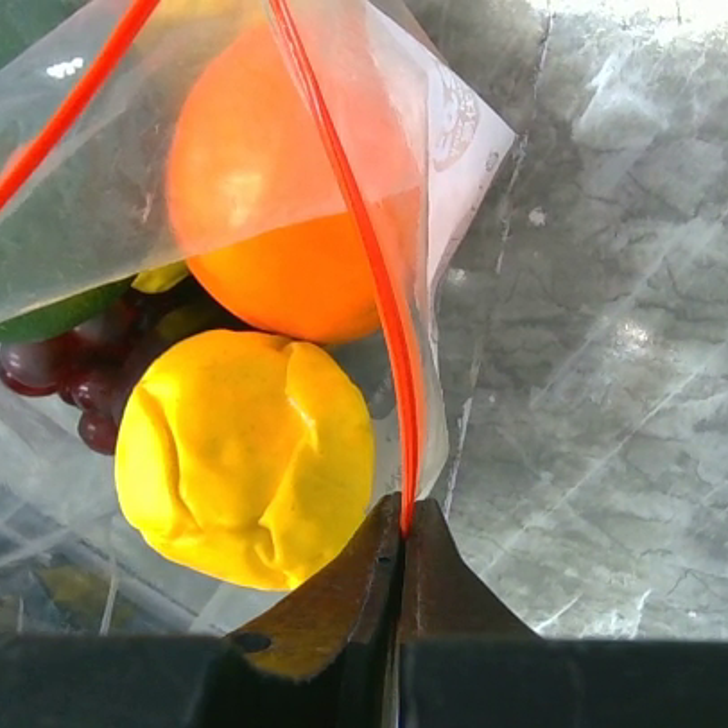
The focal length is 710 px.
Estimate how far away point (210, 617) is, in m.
0.384
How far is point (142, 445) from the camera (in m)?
0.153
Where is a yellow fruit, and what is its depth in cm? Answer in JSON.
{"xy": [246, 456], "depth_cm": 15.4}
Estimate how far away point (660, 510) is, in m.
0.221
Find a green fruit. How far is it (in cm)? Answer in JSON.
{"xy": [43, 323], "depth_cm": 21.5}
